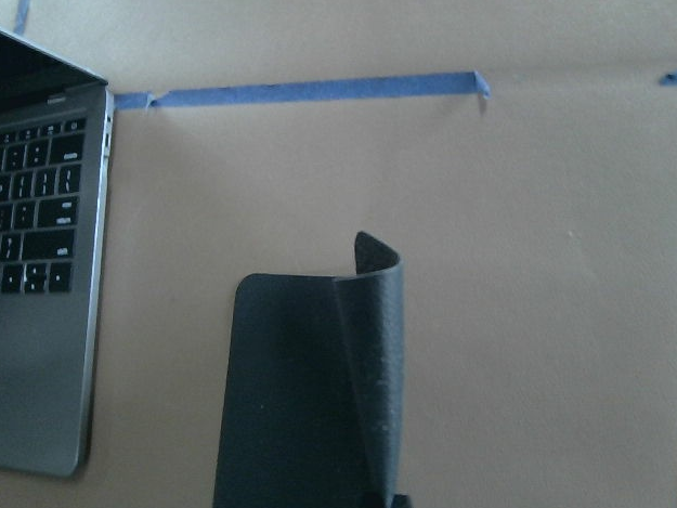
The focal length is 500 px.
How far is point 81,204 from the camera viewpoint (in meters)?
0.280

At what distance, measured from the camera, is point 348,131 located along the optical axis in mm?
235

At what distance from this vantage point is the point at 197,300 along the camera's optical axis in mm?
253

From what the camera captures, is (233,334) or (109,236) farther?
(109,236)

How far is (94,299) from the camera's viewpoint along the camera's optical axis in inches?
10.66

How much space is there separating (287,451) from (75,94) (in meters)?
0.236

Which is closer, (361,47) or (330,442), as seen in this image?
(330,442)

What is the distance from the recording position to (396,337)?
160mm

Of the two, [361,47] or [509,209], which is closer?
[509,209]

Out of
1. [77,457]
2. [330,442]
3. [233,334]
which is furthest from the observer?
[77,457]

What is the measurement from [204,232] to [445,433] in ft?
0.494

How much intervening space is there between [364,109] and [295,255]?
2.96 inches

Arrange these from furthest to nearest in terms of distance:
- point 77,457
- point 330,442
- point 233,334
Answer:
point 77,457, point 233,334, point 330,442

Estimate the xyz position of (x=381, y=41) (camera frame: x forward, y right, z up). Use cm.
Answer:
(23.7, 2.0, 10.0)

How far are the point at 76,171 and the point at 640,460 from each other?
0.303 m

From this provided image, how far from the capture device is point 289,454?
8.57 inches

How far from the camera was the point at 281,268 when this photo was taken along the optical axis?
23.7 cm

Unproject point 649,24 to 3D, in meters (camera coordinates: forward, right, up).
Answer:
(0.196, 0.123, 0.091)

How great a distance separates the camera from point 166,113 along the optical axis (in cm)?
27.9

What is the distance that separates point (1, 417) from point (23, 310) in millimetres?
61

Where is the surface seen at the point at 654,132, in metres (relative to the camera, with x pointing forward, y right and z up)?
(0.190, 0.121, 0.046)

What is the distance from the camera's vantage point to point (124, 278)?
0.894 ft

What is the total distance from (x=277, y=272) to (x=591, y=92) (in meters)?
0.154
